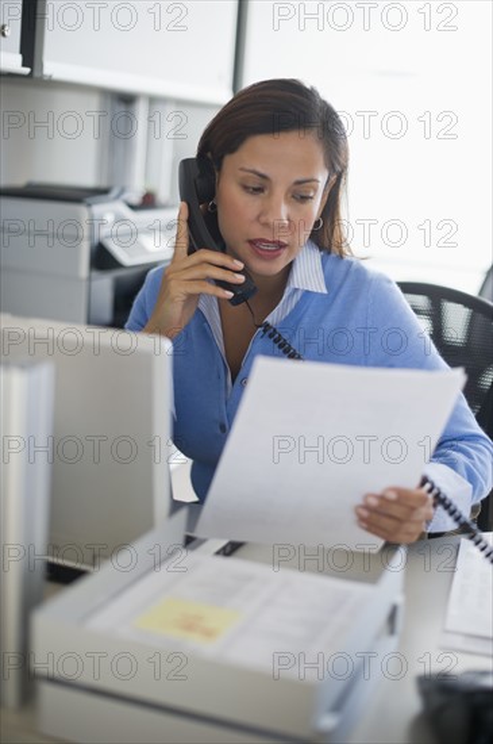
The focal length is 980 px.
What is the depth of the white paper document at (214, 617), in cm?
91.6
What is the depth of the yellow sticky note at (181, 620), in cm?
89.0
